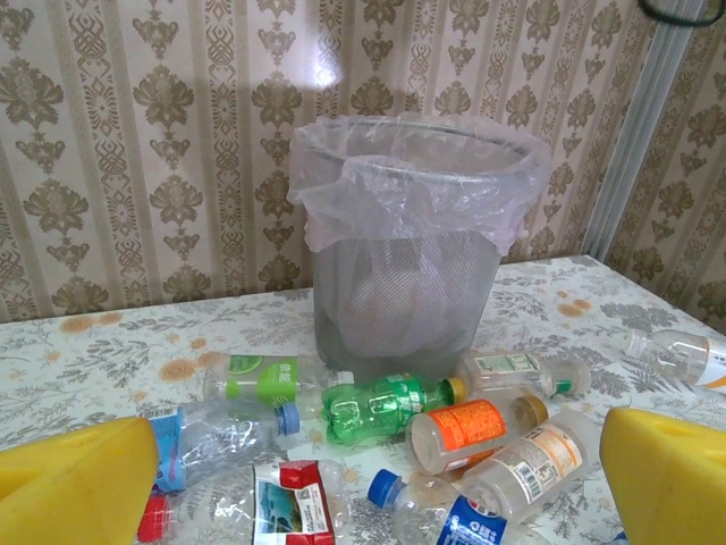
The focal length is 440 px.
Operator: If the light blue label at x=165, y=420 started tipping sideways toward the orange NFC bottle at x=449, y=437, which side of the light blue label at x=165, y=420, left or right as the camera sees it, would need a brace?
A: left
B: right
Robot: B
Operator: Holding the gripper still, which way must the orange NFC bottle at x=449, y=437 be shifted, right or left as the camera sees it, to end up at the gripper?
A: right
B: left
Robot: B
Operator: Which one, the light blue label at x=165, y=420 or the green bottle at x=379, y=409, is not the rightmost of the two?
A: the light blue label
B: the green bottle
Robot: A
